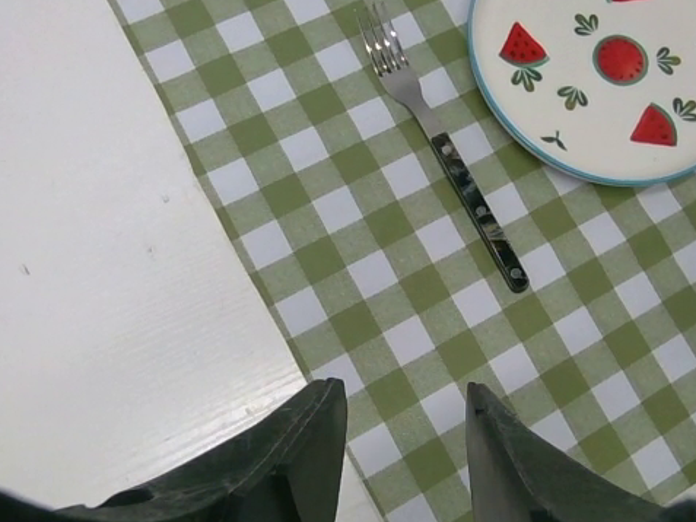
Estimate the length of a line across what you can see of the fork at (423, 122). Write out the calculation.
Actual size ≈ 22.3 cm
Edge pixels: (363, 9), (513, 290)
Apparent size = sqrt((513 - 363)^2 + (290 - 9)^2) = 319 px
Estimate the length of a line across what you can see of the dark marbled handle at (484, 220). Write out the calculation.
Actual size ≈ 11.7 cm
Edge pixels: (436, 134), (523, 290)
Apparent size = sqrt((523 - 436)^2 + (290 - 134)^2) = 179 px
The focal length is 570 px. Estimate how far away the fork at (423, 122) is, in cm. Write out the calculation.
Distance = focal length * actual size / apparent size = 570 * 22.3 / 319 = 39.8 cm
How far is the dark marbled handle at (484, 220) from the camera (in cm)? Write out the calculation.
Distance = focal length * actual size / apparent size = 570 * 11.7 / 179 = 37.3 cm
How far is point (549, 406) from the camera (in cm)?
35.9
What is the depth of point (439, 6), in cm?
40.2
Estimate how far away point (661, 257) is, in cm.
38.5
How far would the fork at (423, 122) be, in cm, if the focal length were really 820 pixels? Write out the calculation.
Distance = focal length * actual size / apparent size = 820 * 22.3 / 319 = 57.3 cm
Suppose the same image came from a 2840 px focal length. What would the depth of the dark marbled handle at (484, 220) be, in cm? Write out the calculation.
Distance = focal length * actual size / apparent size = 2840 * 11.7 / 179 = 185.6 cm
